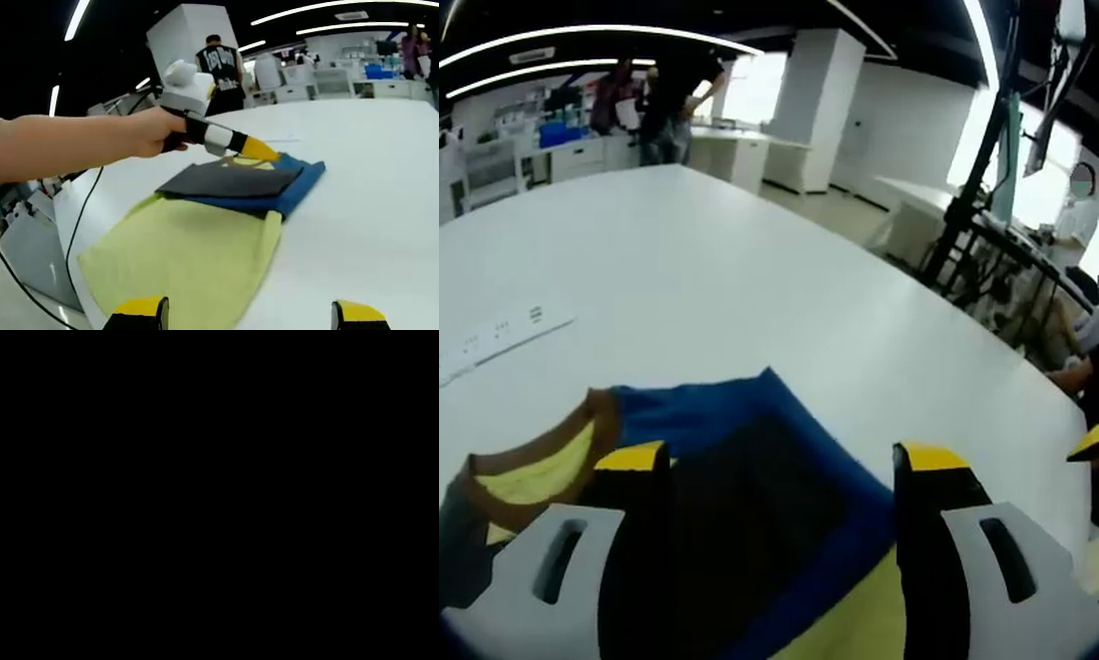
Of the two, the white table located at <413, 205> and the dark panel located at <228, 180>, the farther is the dark panel.
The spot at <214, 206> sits 0.34 m from the camera.
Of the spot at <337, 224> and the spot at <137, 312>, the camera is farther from the spot at <337, 224>.
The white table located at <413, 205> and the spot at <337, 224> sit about 0.11 m from each other.
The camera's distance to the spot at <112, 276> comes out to 0.26 m.
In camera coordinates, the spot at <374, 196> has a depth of 0.22 m.
